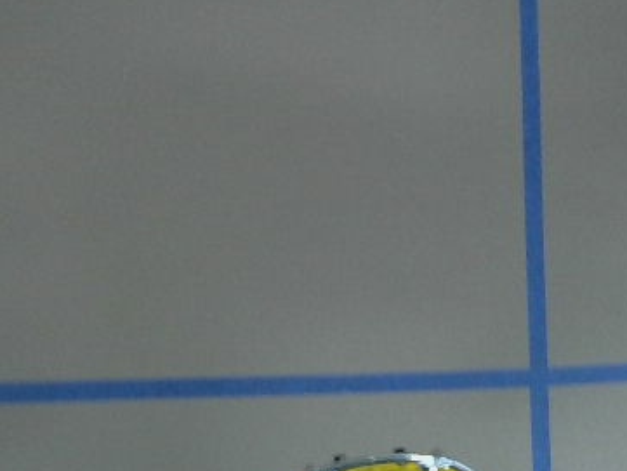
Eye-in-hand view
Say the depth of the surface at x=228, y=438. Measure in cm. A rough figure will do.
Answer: 37 cm.
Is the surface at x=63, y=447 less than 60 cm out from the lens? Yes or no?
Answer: Yes.
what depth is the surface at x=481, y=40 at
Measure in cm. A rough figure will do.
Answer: 42 cm.
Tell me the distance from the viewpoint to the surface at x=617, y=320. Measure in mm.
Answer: 410 mm.
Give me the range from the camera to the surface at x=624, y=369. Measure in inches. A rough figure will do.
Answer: 16 in.
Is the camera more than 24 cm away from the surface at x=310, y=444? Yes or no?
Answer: Yes.
